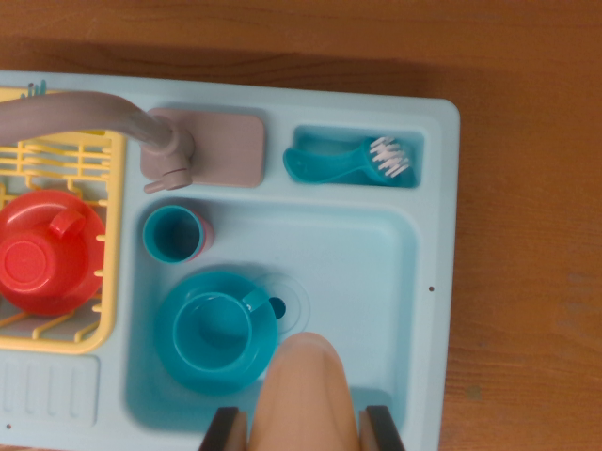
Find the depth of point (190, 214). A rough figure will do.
43 cm
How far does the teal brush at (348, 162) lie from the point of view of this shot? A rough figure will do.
41 cm
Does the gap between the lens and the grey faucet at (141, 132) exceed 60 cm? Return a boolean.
false
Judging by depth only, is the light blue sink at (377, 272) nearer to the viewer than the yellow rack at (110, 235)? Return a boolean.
false
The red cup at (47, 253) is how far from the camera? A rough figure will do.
42 cm
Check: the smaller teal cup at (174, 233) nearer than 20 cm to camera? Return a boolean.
false
